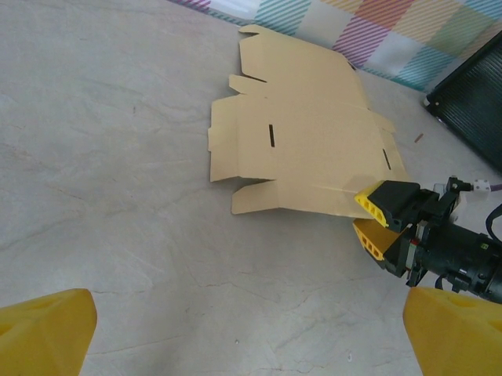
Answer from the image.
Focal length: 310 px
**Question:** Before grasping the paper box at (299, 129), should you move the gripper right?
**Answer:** Yes

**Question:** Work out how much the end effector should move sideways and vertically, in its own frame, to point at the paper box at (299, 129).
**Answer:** 7.7 centimetres to the right; 4.6 centimetres down

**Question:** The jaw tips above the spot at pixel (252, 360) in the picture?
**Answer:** Yes

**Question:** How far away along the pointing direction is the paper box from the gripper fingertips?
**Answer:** 37.1 centimetres

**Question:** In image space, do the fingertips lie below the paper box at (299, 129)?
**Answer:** Yes

